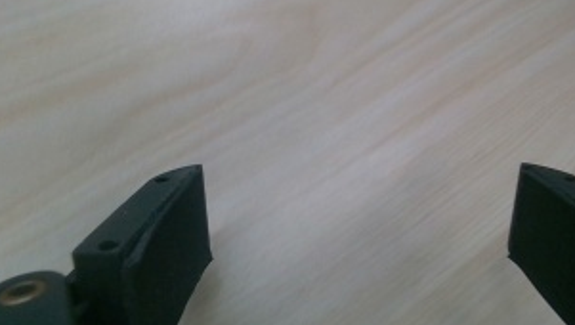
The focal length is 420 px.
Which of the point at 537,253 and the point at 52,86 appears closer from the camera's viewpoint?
the point at 537,253

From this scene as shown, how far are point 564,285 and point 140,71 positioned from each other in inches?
5.35

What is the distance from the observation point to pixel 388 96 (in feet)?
0.484

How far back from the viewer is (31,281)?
6.6 cm

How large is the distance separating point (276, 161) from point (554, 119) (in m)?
0.106

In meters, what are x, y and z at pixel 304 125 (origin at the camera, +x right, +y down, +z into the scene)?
(0.006, -0.013, 0.140)

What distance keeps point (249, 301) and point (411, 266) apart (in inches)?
1.88

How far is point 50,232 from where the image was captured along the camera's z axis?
11.8 centimetres

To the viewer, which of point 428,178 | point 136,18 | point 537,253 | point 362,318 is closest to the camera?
point 537,253

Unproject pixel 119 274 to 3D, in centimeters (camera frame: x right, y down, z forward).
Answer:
(-2.5, 1.7, 6.4)

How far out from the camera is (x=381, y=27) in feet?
0.536

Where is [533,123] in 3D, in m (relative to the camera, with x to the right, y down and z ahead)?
(0.092, -0.015, 0.147)

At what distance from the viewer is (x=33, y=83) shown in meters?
0.140

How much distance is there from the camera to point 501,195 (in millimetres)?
132

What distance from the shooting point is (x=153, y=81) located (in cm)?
14.4

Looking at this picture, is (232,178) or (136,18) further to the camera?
(136,18)

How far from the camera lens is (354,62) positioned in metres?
0.154

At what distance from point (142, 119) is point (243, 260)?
0.057m

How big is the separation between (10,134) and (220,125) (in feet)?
0.204

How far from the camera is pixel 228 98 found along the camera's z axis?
0.468 feet

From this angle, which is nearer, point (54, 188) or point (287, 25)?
point (54, 188)

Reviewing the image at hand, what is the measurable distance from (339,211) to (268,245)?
24 millimetres

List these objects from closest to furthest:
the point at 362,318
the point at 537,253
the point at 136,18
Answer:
the point at 537,253 → the point at 362,318 → the point at 136,18
